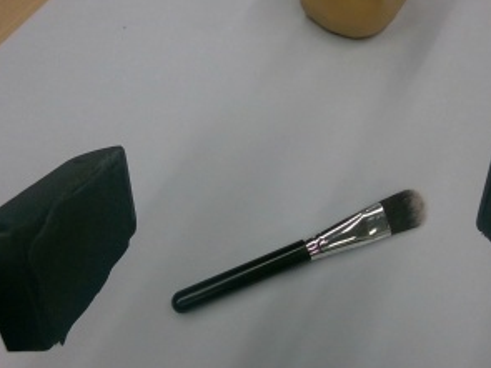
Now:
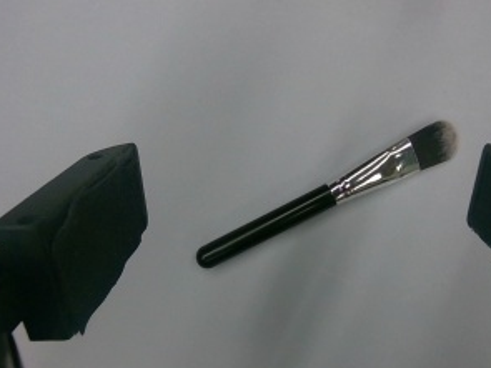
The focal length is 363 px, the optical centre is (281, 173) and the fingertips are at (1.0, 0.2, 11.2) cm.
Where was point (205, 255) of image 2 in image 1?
[180, 300]
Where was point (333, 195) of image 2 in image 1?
[308, 250]
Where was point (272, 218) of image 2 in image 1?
[247, 269]
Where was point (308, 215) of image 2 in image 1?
[283, 267]
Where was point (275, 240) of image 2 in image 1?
[250, 292]
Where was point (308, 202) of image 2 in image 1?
[284, 255]
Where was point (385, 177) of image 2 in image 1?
[358, 237]
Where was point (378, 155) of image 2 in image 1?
[352, 216]
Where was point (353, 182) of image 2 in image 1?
[328, 239]
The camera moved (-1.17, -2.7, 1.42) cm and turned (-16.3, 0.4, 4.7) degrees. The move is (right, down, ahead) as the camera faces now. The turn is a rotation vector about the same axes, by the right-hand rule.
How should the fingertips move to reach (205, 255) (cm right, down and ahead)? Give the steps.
In image 1: (180, 300)
Lens distortion: small
Corrected for the turn = (180, 300) rotated by (16.3, -0.4, -4.7) degrees = (189, 200)
Shift in y = 200 − 255 = -55 px
Pixels from centre = 200 − 173 = 27 px
Depth = (focal length × move down − pixels from centre × move ahead) ÷ shift = (363 × (-2.7) − 27 × 1.42) ÷ (-55) = (-980.1 − 38.34) ÷ (-55) = -1018.44 ÷ (-55) = 18.5 cm
Right of the camera = (x − centre x) × depth ÷ focal length = (205 − 281) × 18.5 ÷ 363 = -3.9 cm
Down from the camera = (y − centre y) × depth ÷ focal length = (255 − 173) × 18.5 ÷ 363 = 4.2 cm
Offset = (right, down, depth) − fingertips = (-3.9, 4.2, 18.5) − (1.0, 0.2, 11.2) = (-4.9, 4.0, 7.3) cm
Would closing now pinch that exact spot? no
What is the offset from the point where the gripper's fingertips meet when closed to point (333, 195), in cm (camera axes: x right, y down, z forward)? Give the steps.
In image 1: (308, 250)
Lens distortion: small
Corrected for the turn = (308, 250) rotated by (16.3, -0.4, -4.7) degrees = (307, 143)
Shift in y = 143 − 195 = -52 px
Pixels from centre = 143 − 173 = -30 px
Depth = (focal length × move down − pixels from centre × move ahead) ÷ shift = (363 × (-2.7) − (-30) × 1.42) ÷ (-52) = (-980.1 − (-42.6)) ÷ (-52) = -937.5 ÷ (-52) = 18.0 cm
Right of the camera = (x − centre x) × depth ÷ focal length = (333 − 281) × 18.0 ÷ 363 = 2.6 cm
Down from the camera = (y − centre y) × depth ÷ focal length = (195 − 173) × 18.0 ÷ 363 = 1.1 cm
Offset = (right, down, depth) − fingertips = (2.6, 1.1, 18.0) − (1.0, 0.2, 11.2) = (1.6, 0.9, 6.8) cm
Would closing now pinch that exact spot? no
